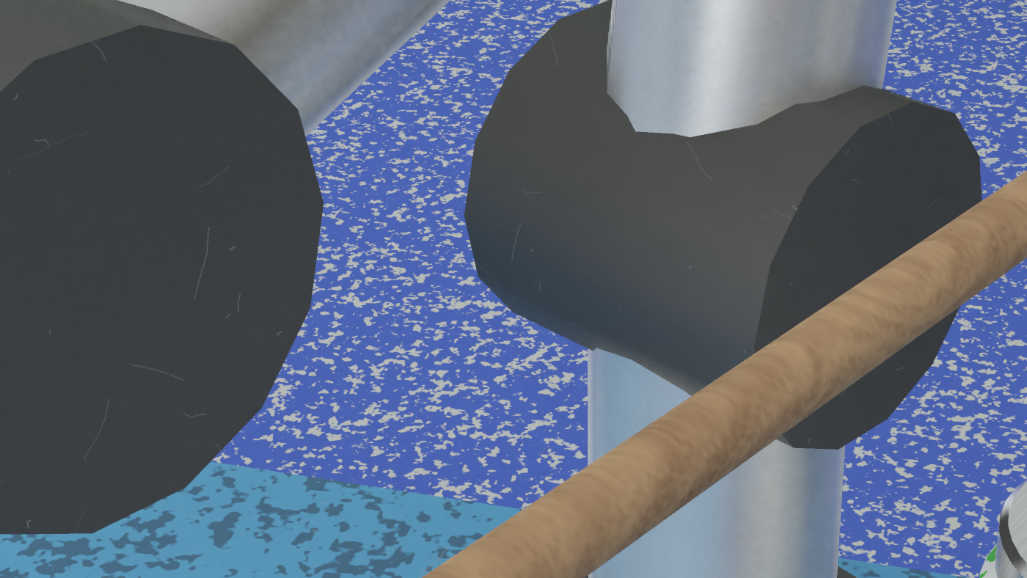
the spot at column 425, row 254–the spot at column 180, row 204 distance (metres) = 2.11
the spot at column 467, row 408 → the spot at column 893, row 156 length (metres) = 1.68
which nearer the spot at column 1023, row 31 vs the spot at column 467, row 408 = spot at column 467, row 408
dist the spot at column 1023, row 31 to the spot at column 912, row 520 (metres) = 1.19
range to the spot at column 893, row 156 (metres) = 0.56
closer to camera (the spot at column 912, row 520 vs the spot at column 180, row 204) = spot at column 180, row 204
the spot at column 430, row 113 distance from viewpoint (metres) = 2.84
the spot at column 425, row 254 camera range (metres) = 2.51
